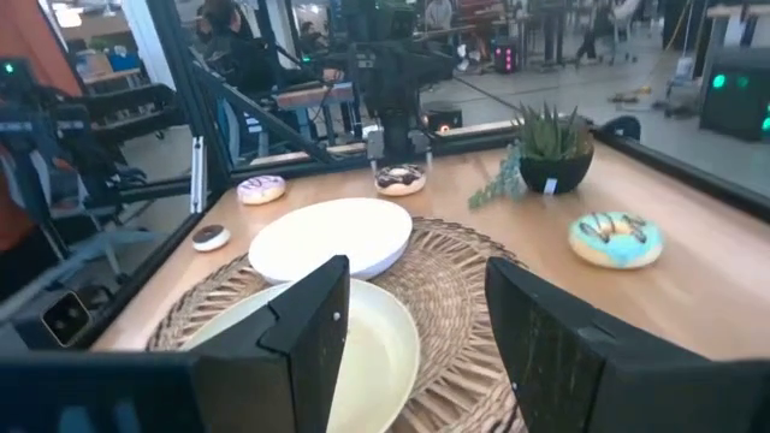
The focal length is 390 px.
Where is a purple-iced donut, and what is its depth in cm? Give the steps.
Pixel: (262, 188)
Endpoints: (237, 190), (284, 190)
Apparent size = 284 - 237 = 47 px
True size ≈ 8.0 cm
Depth = focal length * true size / apparent size = 390 * 8.0 / 47 = 66.4 cm
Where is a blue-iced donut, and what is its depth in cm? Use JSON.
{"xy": [616, 239], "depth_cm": 37.8}
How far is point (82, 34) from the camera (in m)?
3.324
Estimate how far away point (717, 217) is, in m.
0.433
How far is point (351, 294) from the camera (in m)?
0.373
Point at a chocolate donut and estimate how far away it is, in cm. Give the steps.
Pixel: (400, 179)
Endpoints: (375, 184), (425, 176)
Apparent size = sqrt((425 - 375)^2 + (184 - 176)^2) = 51 px
True size ≈ 8.1 cm
Depth = focal length * true size / apparent size = 390 * 8.1 / 51 = 61.9 cm
